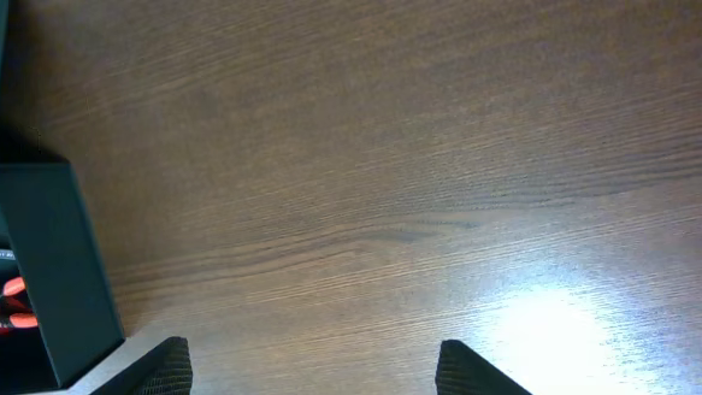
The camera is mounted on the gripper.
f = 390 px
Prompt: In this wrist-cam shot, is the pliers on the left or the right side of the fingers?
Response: left

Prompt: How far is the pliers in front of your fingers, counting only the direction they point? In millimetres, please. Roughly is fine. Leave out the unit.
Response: 219

